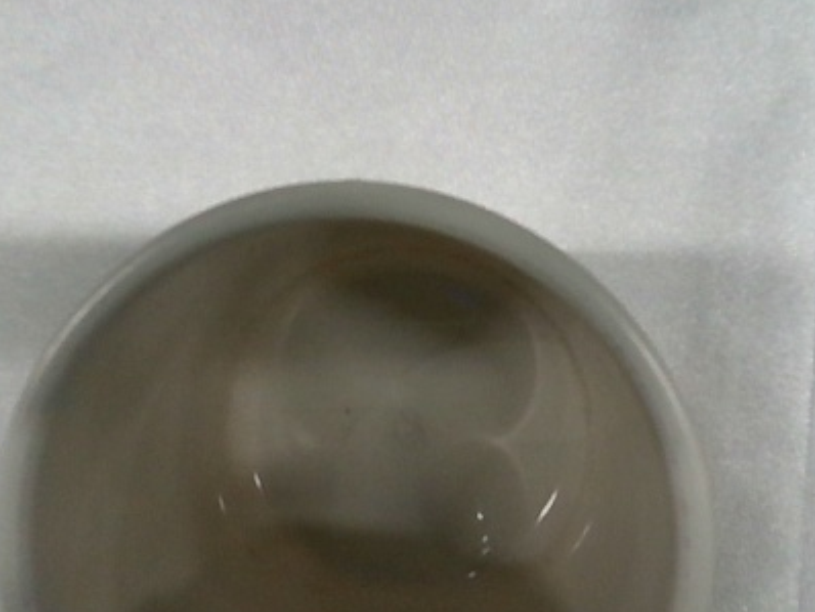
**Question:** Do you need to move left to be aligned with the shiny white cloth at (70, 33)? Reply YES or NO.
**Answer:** YES.

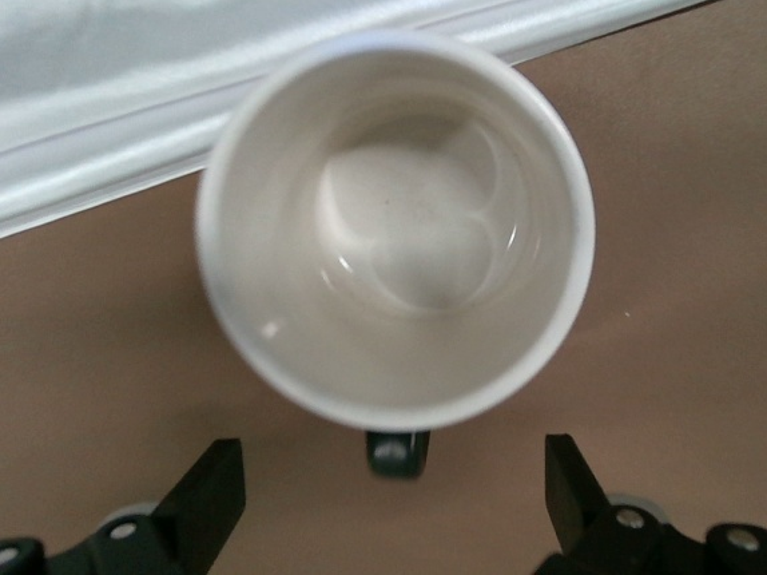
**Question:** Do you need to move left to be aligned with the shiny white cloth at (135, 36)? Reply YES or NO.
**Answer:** YES.

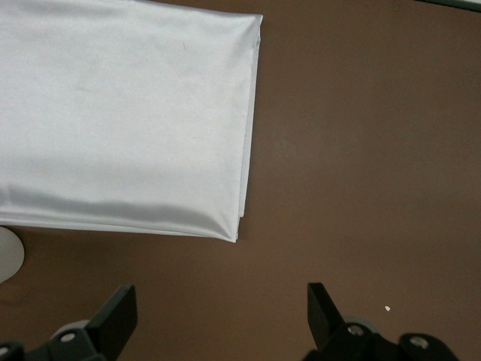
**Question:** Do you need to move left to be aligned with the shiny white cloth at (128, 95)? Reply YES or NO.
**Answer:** YES.

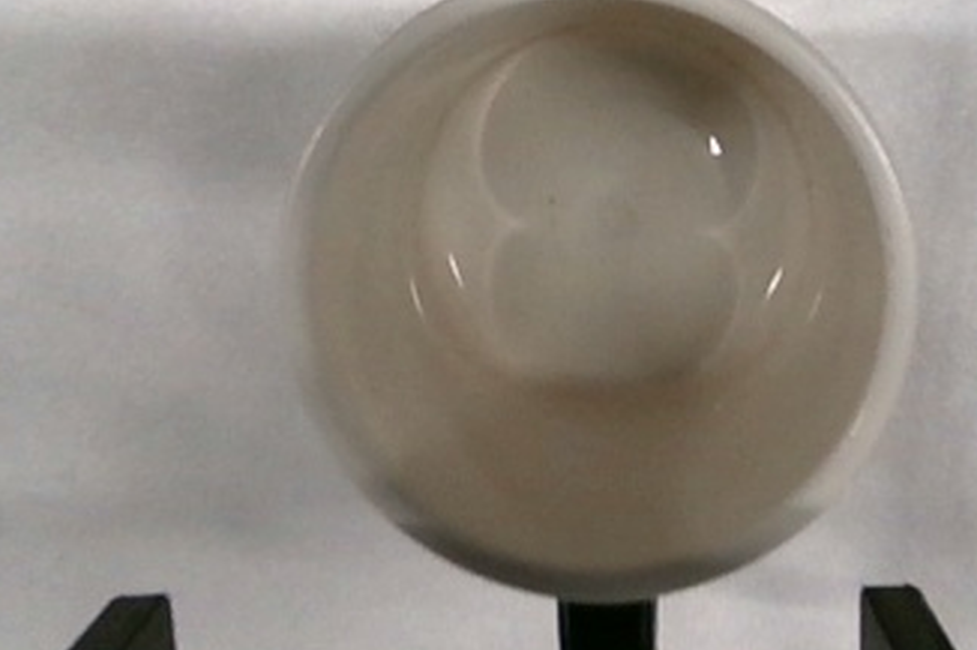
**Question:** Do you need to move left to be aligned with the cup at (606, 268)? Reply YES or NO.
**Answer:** NO.

